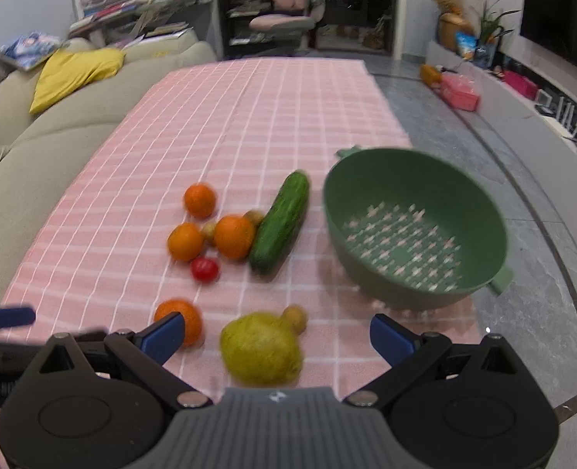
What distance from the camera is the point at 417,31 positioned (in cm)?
206.5

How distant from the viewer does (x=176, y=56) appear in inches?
41.82

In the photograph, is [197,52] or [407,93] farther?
[407,93]

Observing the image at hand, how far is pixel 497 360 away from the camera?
2.71 inches

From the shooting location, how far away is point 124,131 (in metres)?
0.55

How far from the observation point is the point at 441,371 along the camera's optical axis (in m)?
0.07

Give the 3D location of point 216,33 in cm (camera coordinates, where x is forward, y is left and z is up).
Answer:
(215.4, 64.9, 187.4)

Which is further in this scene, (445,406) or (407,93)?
(407,93)

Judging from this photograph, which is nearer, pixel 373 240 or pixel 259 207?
pixel 373 240

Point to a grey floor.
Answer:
(533,315)

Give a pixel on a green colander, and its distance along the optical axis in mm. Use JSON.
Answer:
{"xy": [360, 226], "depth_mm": 334}

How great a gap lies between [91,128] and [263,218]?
2.128 feet

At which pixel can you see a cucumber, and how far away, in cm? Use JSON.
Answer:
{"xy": [280, 222], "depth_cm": 29.8}

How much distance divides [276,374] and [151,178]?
365mm

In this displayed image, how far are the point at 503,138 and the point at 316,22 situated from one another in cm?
152.6

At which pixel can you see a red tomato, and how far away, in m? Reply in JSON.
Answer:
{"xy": [205, 269], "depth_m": 0.279}

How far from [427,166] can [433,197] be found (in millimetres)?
40

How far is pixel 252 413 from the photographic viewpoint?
0.162ft

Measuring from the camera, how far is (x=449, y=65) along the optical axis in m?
1.77

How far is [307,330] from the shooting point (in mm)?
255

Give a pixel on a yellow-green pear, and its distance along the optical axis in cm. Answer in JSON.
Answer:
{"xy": [261, 348], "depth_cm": 18.6}

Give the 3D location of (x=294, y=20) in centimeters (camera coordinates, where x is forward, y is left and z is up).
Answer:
(164.4, -5.0, 151.4)
